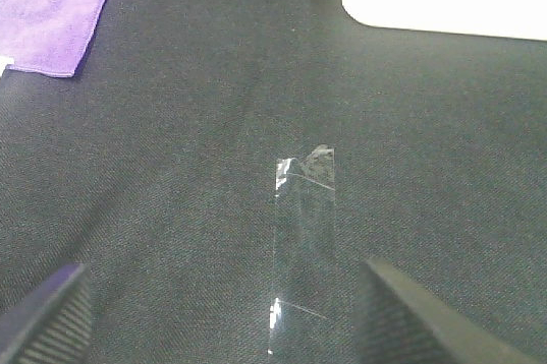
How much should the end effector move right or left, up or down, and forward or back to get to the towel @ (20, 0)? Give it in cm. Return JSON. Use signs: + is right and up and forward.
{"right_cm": -18, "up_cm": 5, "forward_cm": 41}
